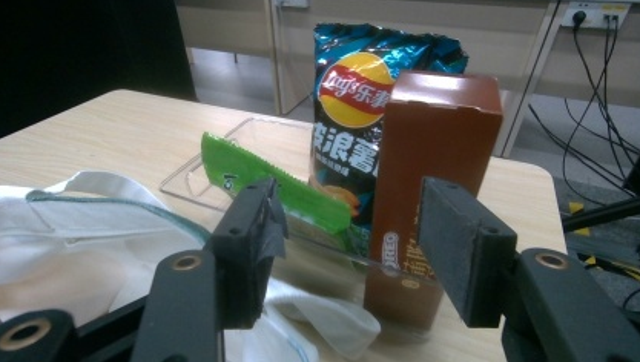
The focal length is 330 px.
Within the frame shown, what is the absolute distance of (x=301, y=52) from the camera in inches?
65.30

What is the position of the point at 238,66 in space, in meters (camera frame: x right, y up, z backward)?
(-0.630, 0.887, -2.580)

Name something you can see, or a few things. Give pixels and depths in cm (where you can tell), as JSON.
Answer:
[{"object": "clear tray", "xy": [194, 175]}, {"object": "brown box", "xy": [422, 172]}, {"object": "blue chip bag", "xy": [355, 94], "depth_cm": 24.9}, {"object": "green packet", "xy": [255, 175]}]

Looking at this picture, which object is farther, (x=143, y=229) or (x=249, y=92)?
(x=249, y=92)

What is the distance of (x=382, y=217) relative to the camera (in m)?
0.199

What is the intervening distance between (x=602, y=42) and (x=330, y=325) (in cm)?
149.7

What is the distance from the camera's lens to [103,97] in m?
0.653

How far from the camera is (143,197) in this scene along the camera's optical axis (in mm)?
304

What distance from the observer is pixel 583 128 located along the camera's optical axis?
1.752m

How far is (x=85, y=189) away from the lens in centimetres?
26.1

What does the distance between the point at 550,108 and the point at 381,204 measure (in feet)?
7.233

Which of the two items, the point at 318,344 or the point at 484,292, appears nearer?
the point at 484,292

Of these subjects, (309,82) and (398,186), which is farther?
(309,82)

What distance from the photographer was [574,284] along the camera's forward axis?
2.33 inches

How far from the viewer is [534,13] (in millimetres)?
1212

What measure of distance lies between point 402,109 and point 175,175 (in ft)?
0.783

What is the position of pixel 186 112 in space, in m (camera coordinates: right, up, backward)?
(-0.238, 0.122, -0.594)

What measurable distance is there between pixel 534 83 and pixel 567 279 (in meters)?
1.562
